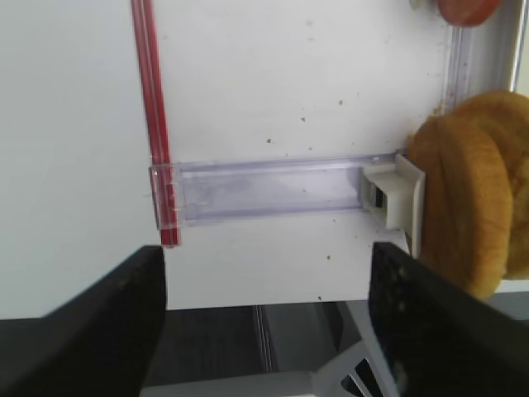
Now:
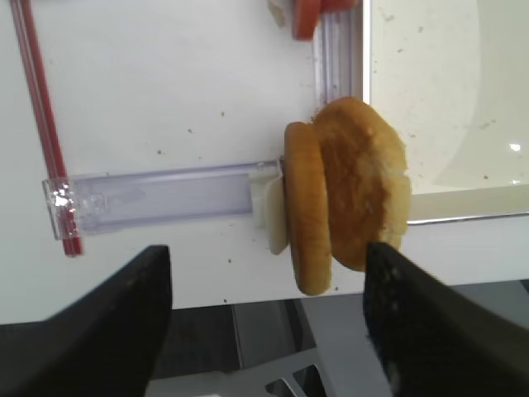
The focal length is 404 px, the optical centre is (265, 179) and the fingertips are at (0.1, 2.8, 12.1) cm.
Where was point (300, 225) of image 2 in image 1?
[477, 232]
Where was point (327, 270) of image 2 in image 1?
[499, 282]
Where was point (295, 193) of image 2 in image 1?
[474, 198]
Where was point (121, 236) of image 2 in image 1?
[221, 228]
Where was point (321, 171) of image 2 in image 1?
[505, 174]
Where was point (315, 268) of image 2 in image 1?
[490, 279]
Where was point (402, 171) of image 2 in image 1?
out of view
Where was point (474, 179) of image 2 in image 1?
out of view
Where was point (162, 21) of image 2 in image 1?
out of view
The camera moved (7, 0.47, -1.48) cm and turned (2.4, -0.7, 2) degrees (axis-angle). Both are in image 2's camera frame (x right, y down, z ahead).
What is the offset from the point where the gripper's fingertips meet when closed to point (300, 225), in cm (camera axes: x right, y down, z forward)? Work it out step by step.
Match in image 1: (477, 232)
Lens distortion: small
Without the rotation = (477, 232) rotated by (-2.4, 0.7, -2) degrees = (487, 242)
Parallax in x = 487 - 300 = 187 px
Pixels from centre = 487 - 265 = 222 px
Depth = (focal length · move right - pixels from centre · move ahead) / parallax = (404 · 7 - 222 · (-1.48)) / 187 = (2828 - (-328.56)) / 187 = 3156.56 / 187 = 16.9 cm
Right of the camera = (x - centre x) · depth / focal length = (300 - 265) · 16.9 / 404 = 1.5 cm
Down from the camera = (y - centre y) · depth / focal length = (225 - 179) · 16.9 / 404 = 1.9 cm
Offset = (right, down, depth) - fingertips = (1.5, 1.9, 16.9) - (0.1, 2.8, 12.1) = (1.4, -0.9, 4.8) cm
Between the fingers? no
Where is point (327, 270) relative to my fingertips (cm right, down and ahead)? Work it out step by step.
Match in image 1: (499, 282)
Lens distortion: small
Without the rotation = (499, 282) rotated by (-2.4, 0.7, -2) degrees = (512, 293)
Parallax in x = 512 - 327 = 185 px
Pixels from centre = 512 - 265 = 247 px
Depth = (focal length · move right - pixels from centre · move ahead) / parallax = (404 · 7 - 247 · (-1.48)) / 185 = (2828 - (-365.56)) / 185 = 3193.56 / 185 = 17.3 cm
Right of the camera = (x - centre x) · depth / focal length = (327 - 265) · 17.3 / 404 = 2.7 cm
Down from the camera = (y - centre y) · depth / focal length = (270 - 179) · 17.3 / 404 = 3.9 cm
Offset = (right, down, depth) - fingertips = (2.7, 3.9, 17.3) - (0.1, 2.8, 12.1) = (2.6, 1.1, 5.2) cm
Between the fingers? no
